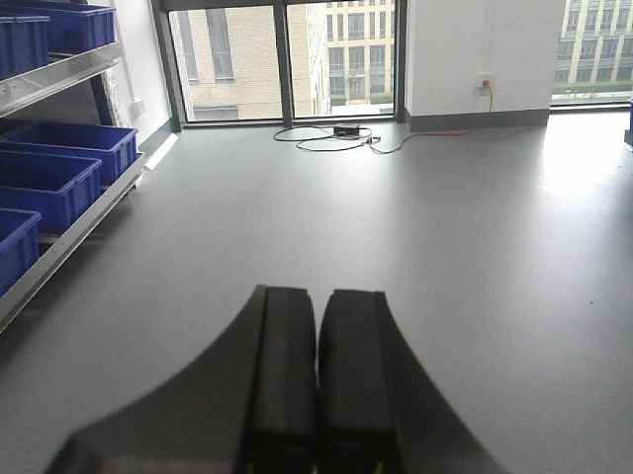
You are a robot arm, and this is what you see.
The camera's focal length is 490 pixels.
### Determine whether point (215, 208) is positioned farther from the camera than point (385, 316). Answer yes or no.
Yes

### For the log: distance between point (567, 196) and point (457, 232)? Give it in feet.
About 2.1 ft

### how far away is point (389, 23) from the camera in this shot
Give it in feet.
About 10.8 ft

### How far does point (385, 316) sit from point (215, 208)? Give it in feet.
About 7.5 ft

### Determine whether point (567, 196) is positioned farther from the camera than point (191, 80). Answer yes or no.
No

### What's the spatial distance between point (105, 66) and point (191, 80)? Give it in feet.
About 4.6 ft

